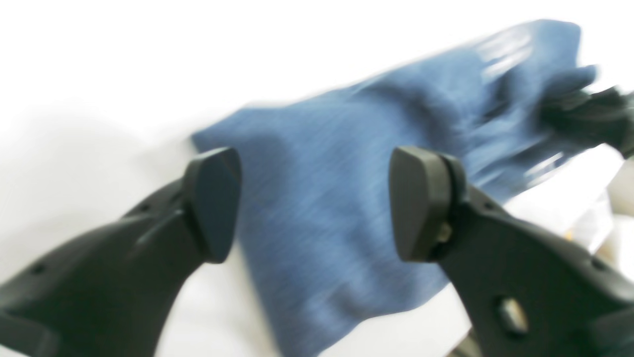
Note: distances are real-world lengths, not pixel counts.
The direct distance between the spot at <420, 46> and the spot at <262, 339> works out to 0.254m.
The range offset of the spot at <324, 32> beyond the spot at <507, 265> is 0.135m.
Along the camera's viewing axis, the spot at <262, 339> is 0.176m out.
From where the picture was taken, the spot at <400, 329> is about 0.228m away.
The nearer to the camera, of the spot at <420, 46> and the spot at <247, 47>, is the spot at <247, 47>.
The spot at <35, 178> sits 0.141m from the camera.
